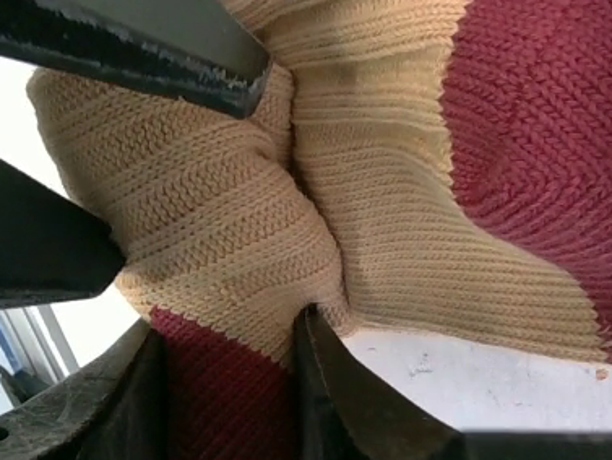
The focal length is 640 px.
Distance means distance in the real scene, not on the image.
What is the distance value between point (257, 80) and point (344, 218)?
0.047 meters

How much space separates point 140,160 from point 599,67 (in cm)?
7.1

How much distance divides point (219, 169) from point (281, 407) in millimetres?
45

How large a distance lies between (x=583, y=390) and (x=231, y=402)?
0.067 meters

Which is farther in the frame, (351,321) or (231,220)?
(351,321)

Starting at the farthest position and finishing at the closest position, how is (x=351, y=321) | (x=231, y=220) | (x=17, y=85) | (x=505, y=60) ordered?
(x=17, y=85) > (x=351, y=321) > (x=231, y=220) > (x=505, y=60)

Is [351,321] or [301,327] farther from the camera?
[351,321]

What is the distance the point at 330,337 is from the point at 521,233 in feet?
0.136

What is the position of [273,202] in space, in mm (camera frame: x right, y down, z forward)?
(-6, -5, 114)

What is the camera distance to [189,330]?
115 mm

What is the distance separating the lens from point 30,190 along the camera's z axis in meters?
0.110

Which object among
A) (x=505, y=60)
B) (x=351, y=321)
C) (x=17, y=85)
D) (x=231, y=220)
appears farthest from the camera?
(x=17, y=85)

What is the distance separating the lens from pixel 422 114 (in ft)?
0.307

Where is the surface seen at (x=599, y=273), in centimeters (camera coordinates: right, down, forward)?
(4.1, 0.6, 9.2)

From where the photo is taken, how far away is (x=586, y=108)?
7.6 cm

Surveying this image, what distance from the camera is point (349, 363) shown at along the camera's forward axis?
104mm

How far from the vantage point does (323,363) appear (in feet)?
0.338

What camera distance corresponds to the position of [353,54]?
10.1 centimetres

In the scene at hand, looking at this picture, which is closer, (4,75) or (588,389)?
(588,389)

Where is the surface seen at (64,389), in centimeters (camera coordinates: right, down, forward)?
(-3.6, 2.3, 9.1)

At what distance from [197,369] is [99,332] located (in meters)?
0.162

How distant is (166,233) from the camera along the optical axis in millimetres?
111

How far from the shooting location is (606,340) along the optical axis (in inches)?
3.87
